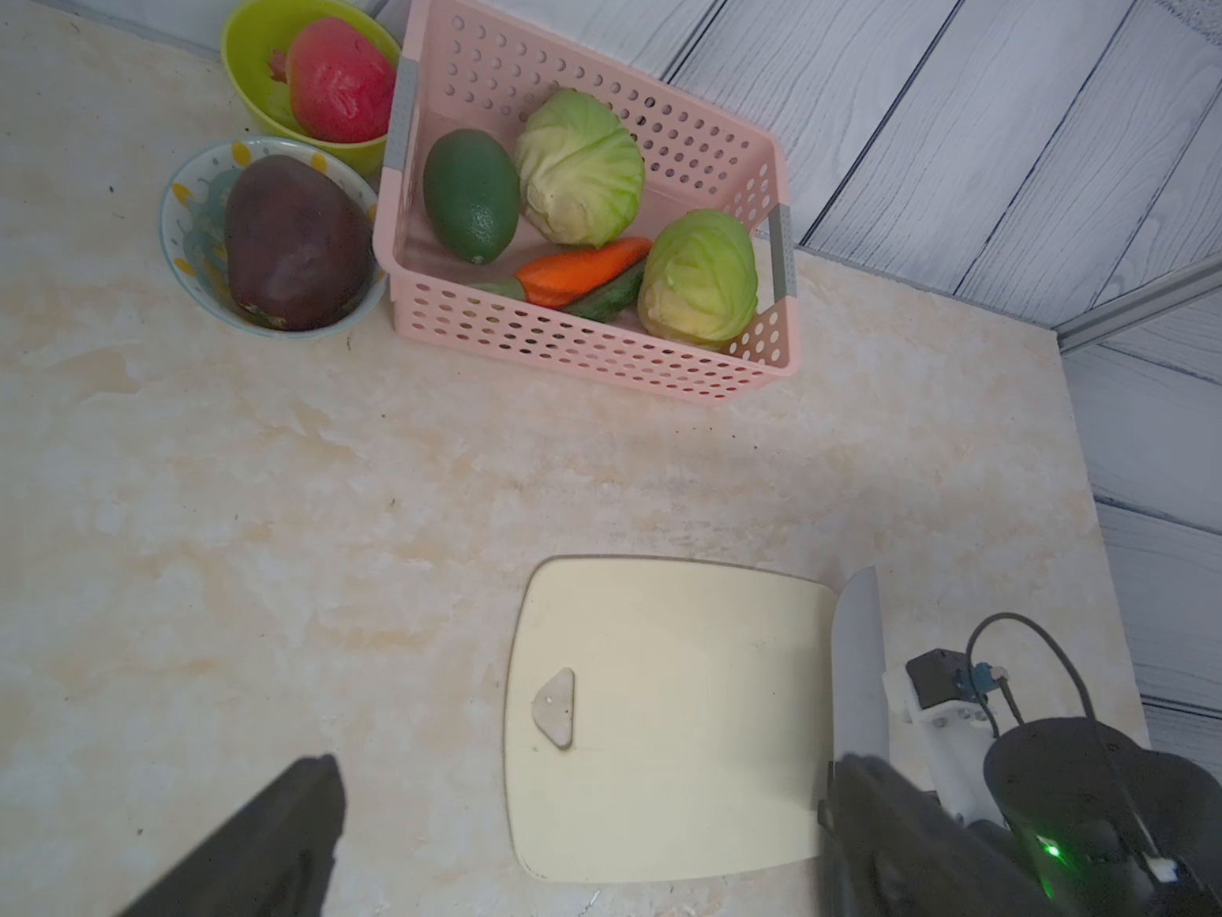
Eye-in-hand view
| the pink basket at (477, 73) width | 0.302 m |
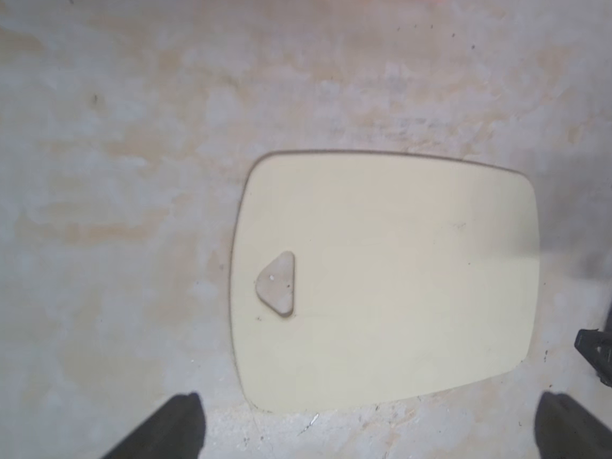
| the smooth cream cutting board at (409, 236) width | 0.194 m |
